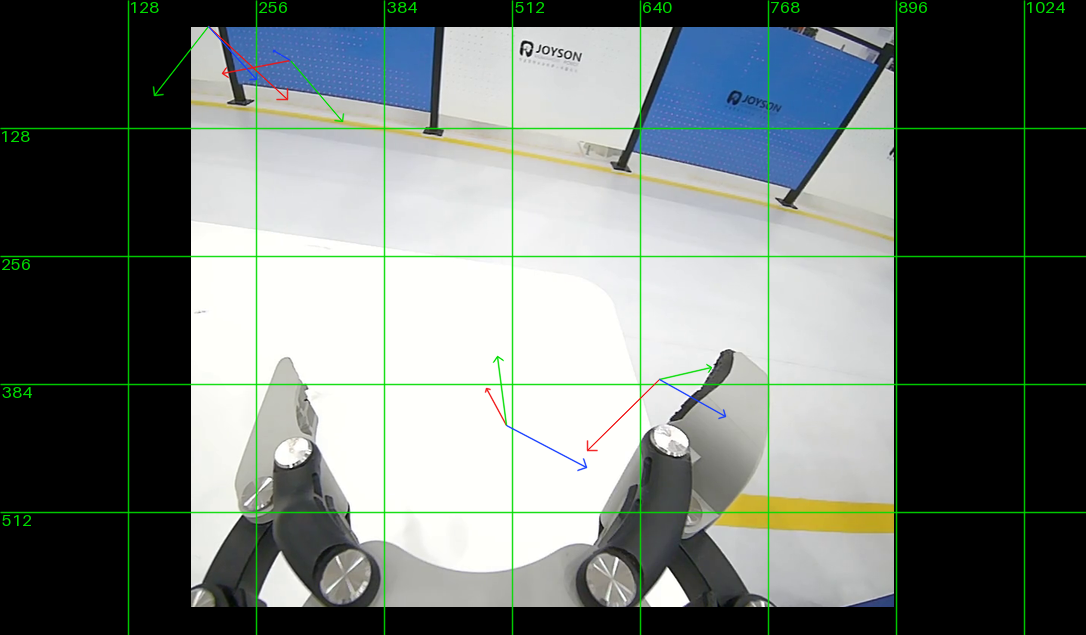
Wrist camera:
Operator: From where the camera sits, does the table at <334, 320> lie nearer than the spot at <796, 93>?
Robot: yes
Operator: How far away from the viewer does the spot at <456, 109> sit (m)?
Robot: About 2.4 metres.
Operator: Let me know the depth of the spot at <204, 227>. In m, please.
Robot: About 0.4 metres from the camera.
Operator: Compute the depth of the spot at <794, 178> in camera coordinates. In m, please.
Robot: It's roughly 2.9 metres from the lens.
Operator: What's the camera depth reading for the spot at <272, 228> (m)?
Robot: Roughly 1.3 metres from the viewpoint.
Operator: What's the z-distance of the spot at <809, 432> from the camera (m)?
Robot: Close to 1.4 metres.
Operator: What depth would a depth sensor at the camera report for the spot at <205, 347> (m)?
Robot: 0.3 metres or so.
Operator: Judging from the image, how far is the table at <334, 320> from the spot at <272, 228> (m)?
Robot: I get 1.4 metres.
